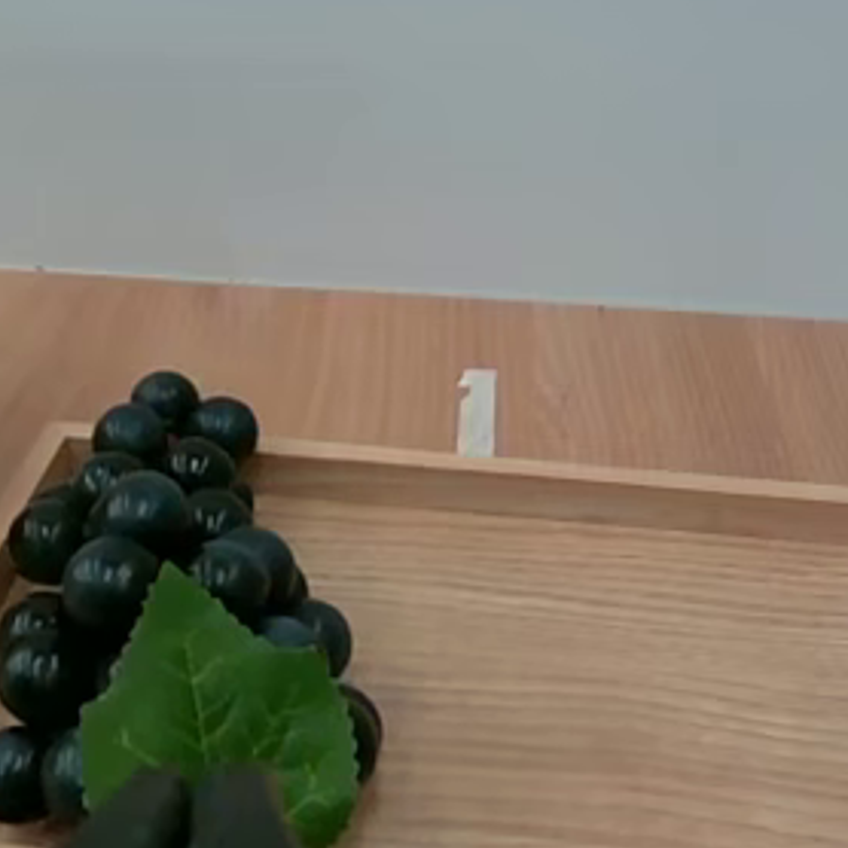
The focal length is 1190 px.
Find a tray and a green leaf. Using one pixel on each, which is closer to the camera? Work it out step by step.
Tray: at (724, 779), depth: about 26.8 cm
Green leaf: at (208, 697), depth: about 22.3 cm
Depths: 22.3 < 26.8
Answer: green leaf
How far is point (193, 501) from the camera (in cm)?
29.2
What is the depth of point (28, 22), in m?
0.441
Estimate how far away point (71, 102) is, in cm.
45.7
